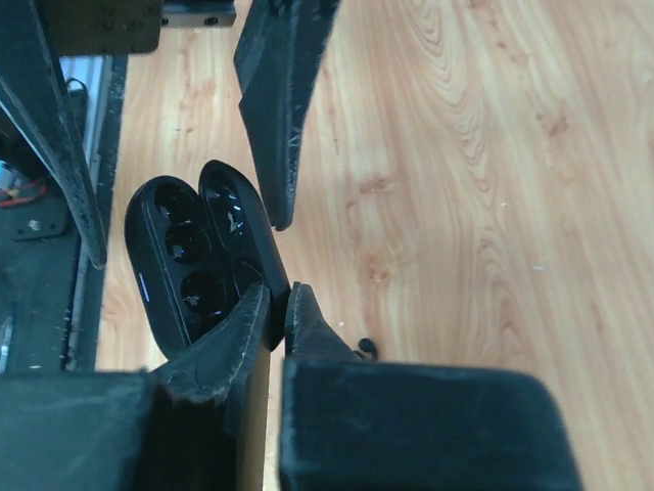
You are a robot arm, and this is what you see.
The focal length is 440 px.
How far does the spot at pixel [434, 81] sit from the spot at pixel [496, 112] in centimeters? about 7.1 cm
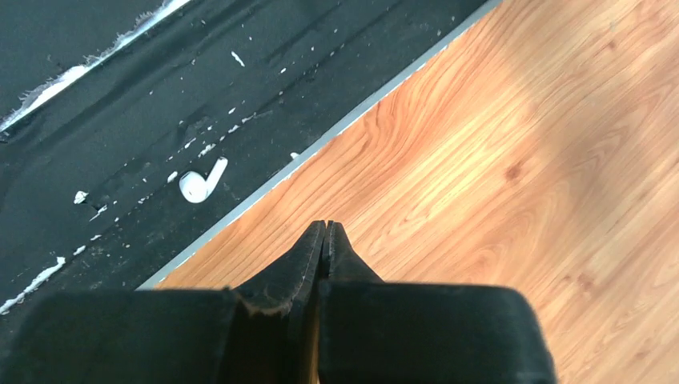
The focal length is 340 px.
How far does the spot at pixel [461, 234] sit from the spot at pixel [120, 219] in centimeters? about 22.8 cm
